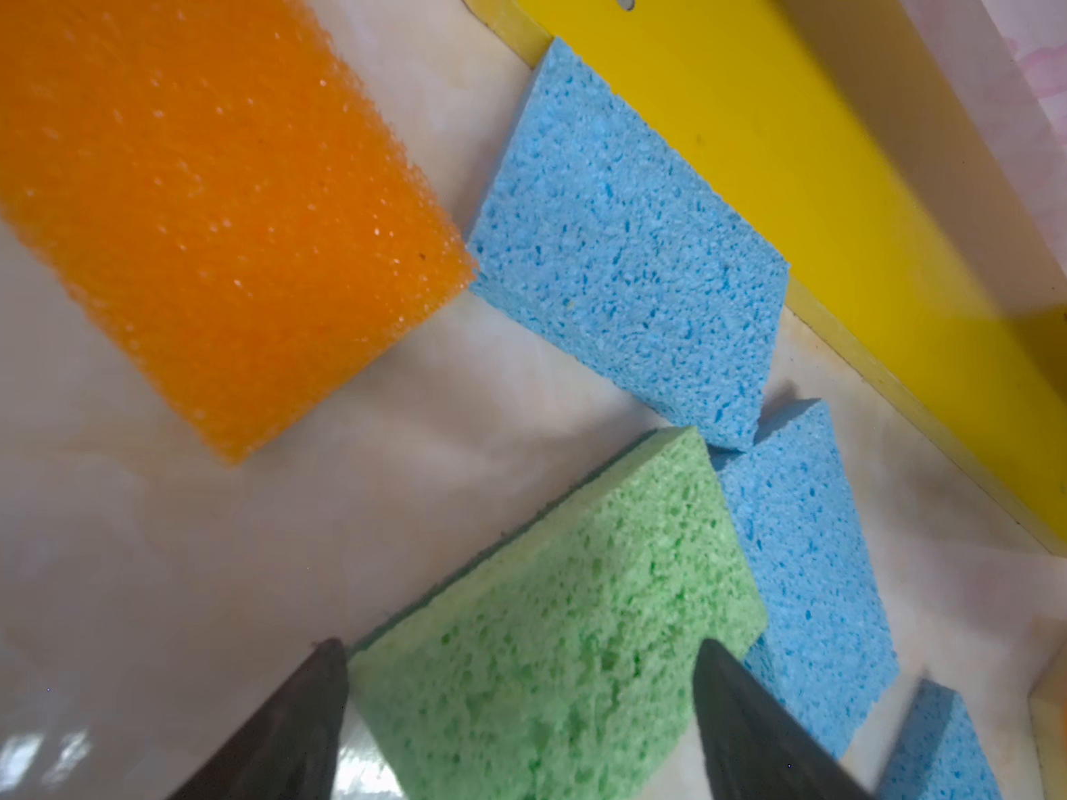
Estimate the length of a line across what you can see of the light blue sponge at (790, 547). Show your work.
Physical size ≈ 12.1 cm
Edge pixels: (759, 436), (846, 747)
Apparent size = √((846 - 759)² + (747 - 436)²) = 323 px
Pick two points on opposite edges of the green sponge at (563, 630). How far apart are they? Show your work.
Physical size ≈ 7.1 cm
Edge pixels: (501, 547), (660, 761)
Apparent size = √((660 - 501)² + (761 - 547)²) = 267 px
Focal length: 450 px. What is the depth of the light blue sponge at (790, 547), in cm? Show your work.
Depth = focal length × physical size / apparent size = 450 × 12.1 / 323 = 16.9 cm
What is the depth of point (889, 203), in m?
0.230
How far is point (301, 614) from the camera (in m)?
0.106
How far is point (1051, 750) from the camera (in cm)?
28.5
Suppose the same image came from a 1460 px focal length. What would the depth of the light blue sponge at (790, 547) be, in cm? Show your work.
Depth = focal length × physical size / apparent size = 1460 × 12.1 / 323 = 54.7 cm
